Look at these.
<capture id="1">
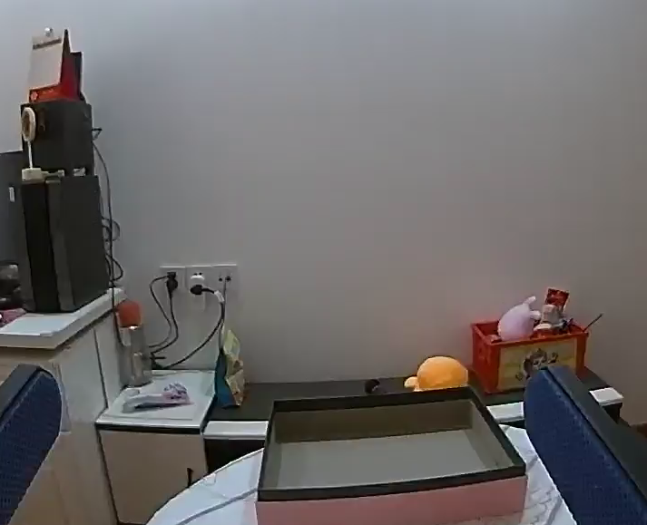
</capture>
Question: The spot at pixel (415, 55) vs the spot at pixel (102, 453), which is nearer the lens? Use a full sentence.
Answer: Of the spot at pixel (102, 453) and the spot at pixel (415, 55), the one nearer the lens is the spot at pixel (102, 453).

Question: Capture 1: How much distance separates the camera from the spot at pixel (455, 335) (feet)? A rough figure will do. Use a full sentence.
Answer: Looking through the camera, the spot at pixel (455, 335) is about 6 ft away.

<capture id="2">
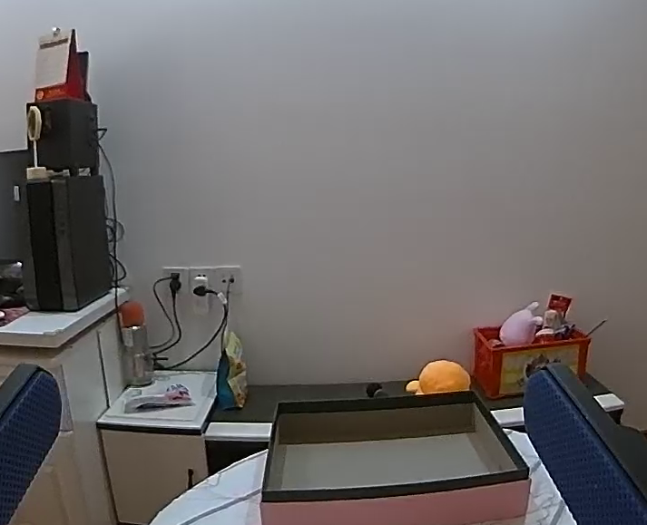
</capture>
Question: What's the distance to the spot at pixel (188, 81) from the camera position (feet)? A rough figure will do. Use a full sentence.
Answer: Looking through the camera, the spot at pixel (188, 81) is about 5 ft away.

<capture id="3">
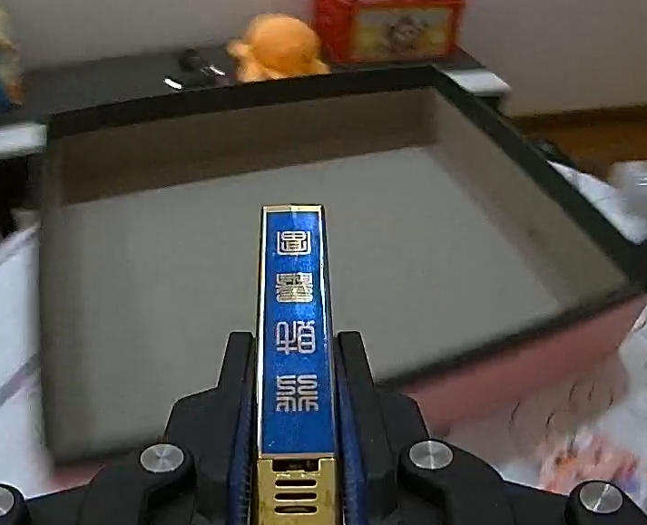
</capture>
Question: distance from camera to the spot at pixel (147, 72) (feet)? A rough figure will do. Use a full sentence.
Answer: Looking through the camera, the spot at pixel (147, 72) is about 4 ft away.

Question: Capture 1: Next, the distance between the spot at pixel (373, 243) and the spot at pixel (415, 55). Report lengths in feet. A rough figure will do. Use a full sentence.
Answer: The Euclidean distance from the spot at pixel (373, 243) to the spot at pixel (415, 55) measures 2 ft.

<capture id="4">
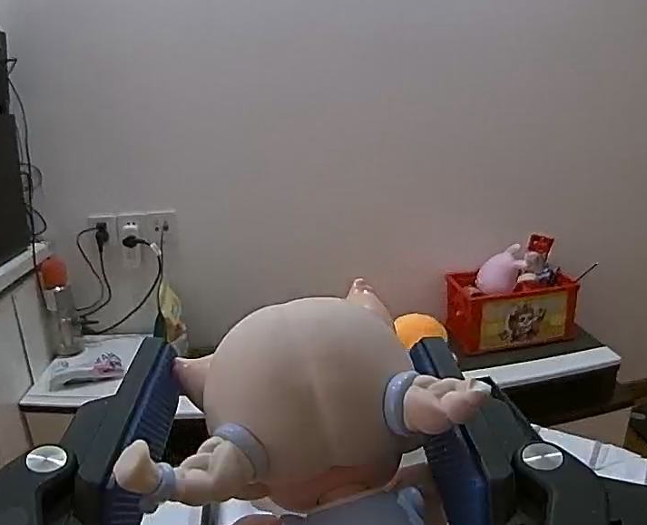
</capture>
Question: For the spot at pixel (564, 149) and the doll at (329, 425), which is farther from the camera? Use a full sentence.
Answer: Of the spot at pixel (564, 149) and the doll at (329, 425), the camera is farther from the spot at pixel (564, 149).

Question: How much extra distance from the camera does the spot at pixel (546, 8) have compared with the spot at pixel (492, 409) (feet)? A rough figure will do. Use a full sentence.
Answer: How much farther the spot at pixel (546, 8) is than the spot at pixel (492, 409) from the camera: 4 ft.

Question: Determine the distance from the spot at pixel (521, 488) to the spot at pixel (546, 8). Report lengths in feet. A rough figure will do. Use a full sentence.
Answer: The Euclidean distance from the spot at pixel (521, 488) to the spot at pixel (546, 8) measures 5 ft.

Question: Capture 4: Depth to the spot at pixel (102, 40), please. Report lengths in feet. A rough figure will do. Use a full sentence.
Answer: The camera sees the spot at pixel (102, 40) at a depth of 4 ft.

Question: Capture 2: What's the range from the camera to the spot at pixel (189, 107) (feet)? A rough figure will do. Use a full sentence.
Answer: The z-distance from the camera to the spot at pixel (189, 107) is 5 ft.

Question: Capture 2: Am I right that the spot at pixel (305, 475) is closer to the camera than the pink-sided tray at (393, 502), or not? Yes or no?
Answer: no

